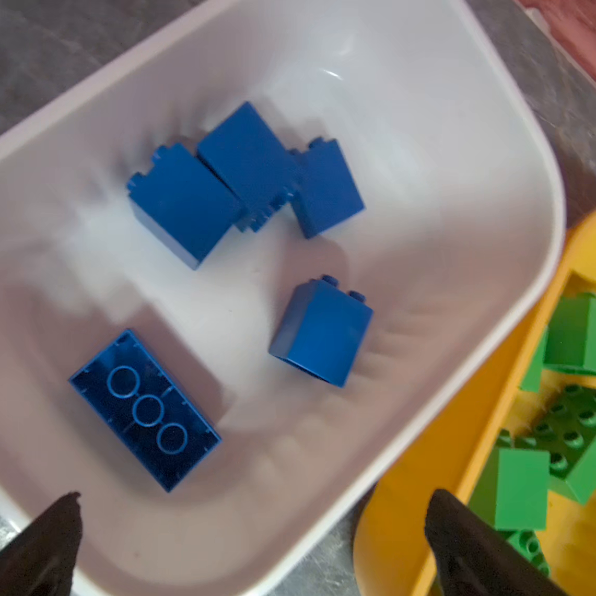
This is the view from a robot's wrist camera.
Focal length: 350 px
Okay, and how long is the blue lego brick at pixel (124, 382)? Answer: 6.4cm
Say how far the glossy square blue brick at pixel (186, 207) is from the white tub at pixel (23, 266). Answer: 7.8cm
Tell me how far into the scene the blue lego brick at pixel (124, 382) sits, measured from the camera. Answer: 15.9cm
